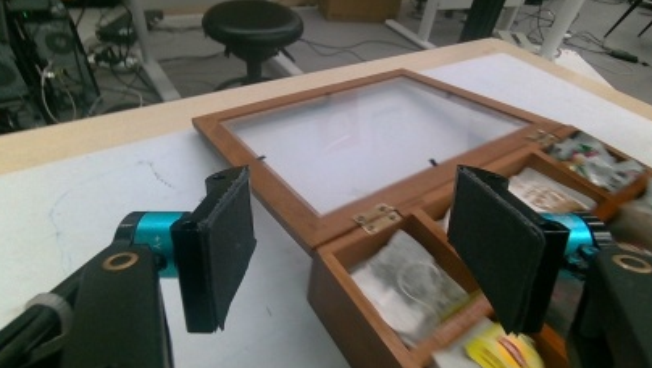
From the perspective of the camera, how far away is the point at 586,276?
70 mm

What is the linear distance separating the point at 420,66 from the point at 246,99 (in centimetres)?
25.0

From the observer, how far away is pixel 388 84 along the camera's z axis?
1.334 ft

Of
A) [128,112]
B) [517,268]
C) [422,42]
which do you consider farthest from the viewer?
[422,42]

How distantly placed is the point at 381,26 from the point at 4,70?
6.719 ft

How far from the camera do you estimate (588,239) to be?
7.8 cm

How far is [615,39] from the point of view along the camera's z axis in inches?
107.73

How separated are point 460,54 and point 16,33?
136.4 cm

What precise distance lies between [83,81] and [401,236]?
1542 mm

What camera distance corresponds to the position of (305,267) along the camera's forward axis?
227mm

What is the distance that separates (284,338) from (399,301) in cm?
6.8

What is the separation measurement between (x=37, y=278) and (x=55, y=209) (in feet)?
0.186

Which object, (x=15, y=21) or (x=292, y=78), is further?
(x=15, y=21)

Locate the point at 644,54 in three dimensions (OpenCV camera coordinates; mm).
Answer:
(2306, -941, 2565)

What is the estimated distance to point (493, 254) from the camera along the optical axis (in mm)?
87

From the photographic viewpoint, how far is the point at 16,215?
0.230 m

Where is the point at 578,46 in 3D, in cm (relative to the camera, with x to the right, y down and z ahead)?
(183.9, -100.6, 256.6)

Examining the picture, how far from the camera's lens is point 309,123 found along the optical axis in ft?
1.133

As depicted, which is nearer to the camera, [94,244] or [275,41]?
[94,244]

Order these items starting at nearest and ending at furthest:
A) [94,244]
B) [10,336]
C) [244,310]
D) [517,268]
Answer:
[10,336] → [517,268] → [244,310] → [94,244]

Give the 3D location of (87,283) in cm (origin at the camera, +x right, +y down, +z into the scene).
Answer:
(-4.2, 1.8, 6.1)

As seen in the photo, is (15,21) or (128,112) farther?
(15,21)

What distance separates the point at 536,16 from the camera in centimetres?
271.3
